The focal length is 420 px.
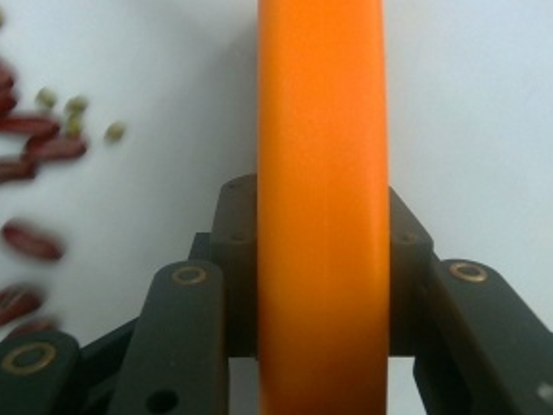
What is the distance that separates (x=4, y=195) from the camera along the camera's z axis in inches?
4.37

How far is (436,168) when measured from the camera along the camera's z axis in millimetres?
165

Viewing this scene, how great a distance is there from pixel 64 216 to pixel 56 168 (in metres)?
0.014

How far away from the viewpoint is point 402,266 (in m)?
0.076

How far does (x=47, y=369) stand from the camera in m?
0.055

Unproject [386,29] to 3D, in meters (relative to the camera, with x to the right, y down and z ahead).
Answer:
(0.042, -0.067, 0.159)

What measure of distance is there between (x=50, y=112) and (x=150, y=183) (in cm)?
3.3

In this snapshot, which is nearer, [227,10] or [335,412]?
[335,412]

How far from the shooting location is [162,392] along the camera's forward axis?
0.048 m

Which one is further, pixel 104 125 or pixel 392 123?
pixel 392 123

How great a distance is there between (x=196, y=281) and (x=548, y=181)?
18.0cm

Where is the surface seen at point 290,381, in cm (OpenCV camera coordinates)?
(0.2, 2.6, 6.2)

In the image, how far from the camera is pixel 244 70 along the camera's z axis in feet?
0.451

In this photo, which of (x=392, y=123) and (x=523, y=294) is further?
(x=523, y=294)

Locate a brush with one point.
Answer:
(323,129)

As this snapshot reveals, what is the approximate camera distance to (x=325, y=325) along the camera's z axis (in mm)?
61

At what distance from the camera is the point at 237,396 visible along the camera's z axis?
126 mm
